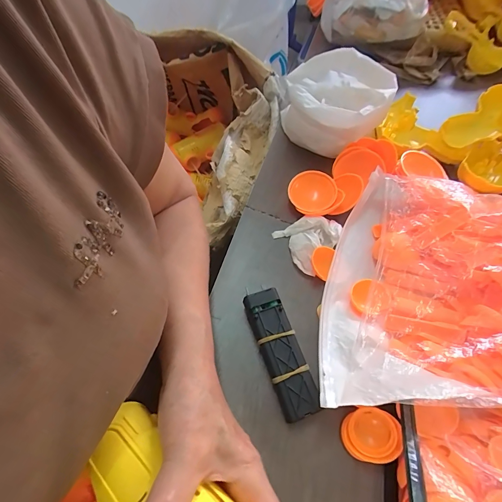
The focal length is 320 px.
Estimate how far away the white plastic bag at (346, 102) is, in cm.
40.2
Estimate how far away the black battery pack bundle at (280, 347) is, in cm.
27.8
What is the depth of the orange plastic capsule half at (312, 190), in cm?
36.9
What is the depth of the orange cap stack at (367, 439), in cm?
24.7
